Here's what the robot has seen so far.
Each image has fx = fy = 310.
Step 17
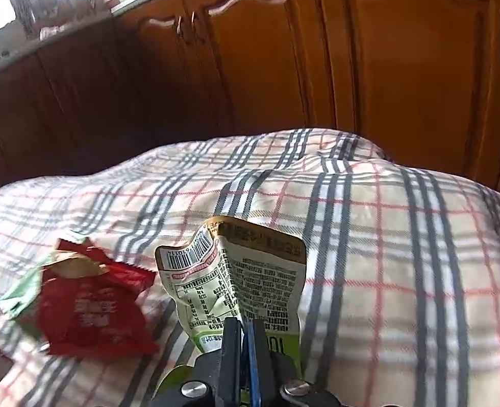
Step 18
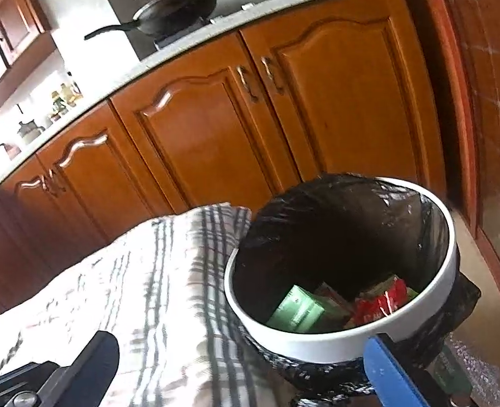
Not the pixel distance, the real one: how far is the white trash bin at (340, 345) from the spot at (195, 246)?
25.1cm
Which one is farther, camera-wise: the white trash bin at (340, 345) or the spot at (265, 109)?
the spot at (265, 109)
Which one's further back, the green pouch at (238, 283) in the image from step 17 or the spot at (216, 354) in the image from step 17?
the green pouch at (238, 283) in the image from step 17
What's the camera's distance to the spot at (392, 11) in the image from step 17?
54.6cm
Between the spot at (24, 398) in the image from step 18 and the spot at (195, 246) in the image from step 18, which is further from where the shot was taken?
the spot at (195, 246) in the image from step 18
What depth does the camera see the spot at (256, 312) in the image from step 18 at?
26.7cm
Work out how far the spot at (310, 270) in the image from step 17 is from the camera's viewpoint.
19.9cm
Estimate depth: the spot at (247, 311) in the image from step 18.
24.9cm
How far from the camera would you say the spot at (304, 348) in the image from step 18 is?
18.9cm
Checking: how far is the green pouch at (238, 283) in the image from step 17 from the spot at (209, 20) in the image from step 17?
96.0cm
